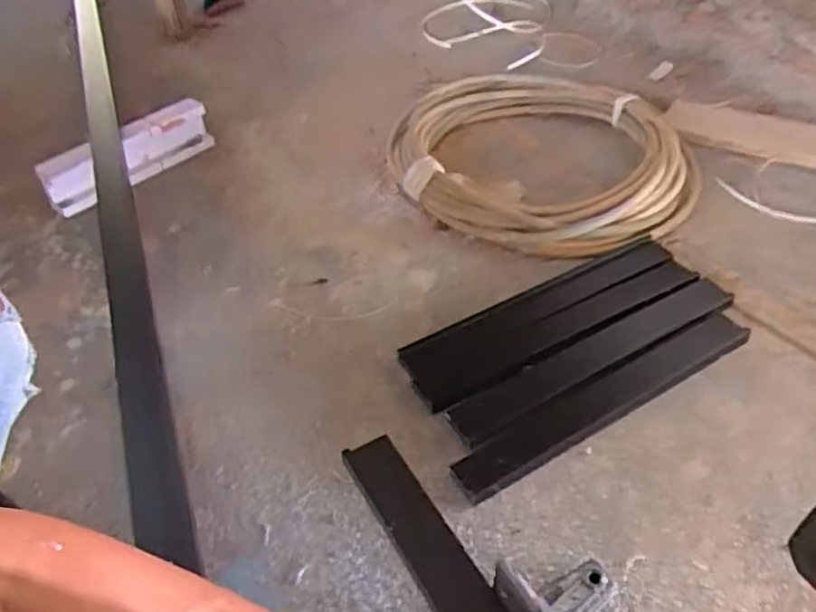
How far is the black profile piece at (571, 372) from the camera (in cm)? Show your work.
Endpoints: (457, 430), (721, 290)
Real size ≈ 33.7 cm
Size in pixels = √((721 - 457)² + (430 - 290)²) = 299 px
Focal length ≈ 720 px
Distance from the camera = focal length × real size / size in pixels = 720 × 33.7 / 299 = 81.2 cm
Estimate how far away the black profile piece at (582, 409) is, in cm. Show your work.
Endpoints: (460, 485), (733, 321)
Real size ≈ 35.0 cm
Size in pixels = √((733 - 460)² + (485 - 321)²) = 318 px
Distance from the camera = focal length × real size / size in pixels = 720 × 35.0 / 318 = 79.2 cm
